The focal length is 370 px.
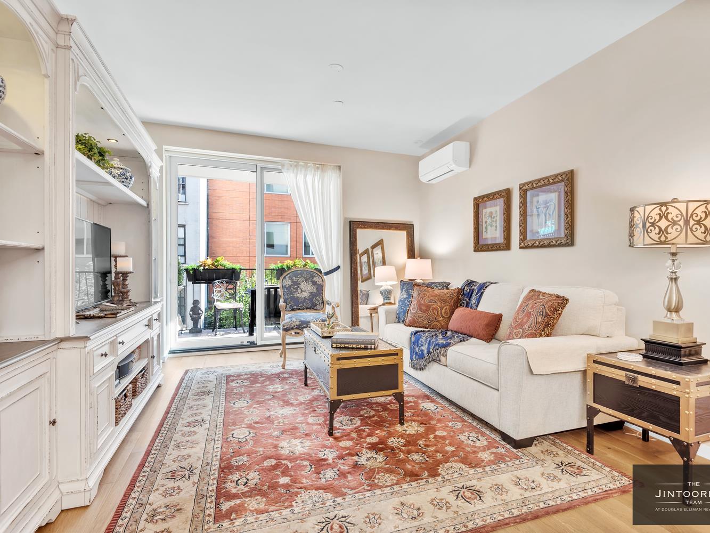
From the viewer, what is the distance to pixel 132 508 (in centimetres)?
166

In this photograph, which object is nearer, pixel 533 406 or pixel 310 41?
pixel 533 406

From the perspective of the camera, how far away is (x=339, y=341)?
97.0 inches

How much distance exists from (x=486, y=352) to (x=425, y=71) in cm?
230

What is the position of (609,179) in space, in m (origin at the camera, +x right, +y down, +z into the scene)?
(1.88, -0.65, 2.69)

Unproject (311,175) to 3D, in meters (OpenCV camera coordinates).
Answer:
(-0.57, -1.20, 4.88)

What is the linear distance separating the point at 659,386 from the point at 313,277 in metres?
3.44

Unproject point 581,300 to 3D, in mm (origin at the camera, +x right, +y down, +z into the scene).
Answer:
(1556, 235, 2494)

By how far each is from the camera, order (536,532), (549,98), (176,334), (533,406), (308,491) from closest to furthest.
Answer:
(536,532) < (308,491) < (533,406) < (549,98) < (176,334)

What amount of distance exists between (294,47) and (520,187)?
2.34 meters

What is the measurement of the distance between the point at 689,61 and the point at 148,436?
13.4ft

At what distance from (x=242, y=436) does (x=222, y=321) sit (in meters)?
2.72

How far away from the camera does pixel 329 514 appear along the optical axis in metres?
1.59

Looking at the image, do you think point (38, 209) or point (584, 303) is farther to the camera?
point (584, 303)

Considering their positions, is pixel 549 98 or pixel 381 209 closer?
pixel 549 98

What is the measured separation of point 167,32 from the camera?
260 centimetres

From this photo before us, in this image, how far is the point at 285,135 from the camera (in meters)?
4.61

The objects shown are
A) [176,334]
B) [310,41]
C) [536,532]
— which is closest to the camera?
[536,532]

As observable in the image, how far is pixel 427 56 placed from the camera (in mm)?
2841

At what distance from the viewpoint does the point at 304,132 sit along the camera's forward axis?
4.51m

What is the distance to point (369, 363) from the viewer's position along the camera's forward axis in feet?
7.77

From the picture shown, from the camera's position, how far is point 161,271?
4.34m

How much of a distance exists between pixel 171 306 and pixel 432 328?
3.14 m
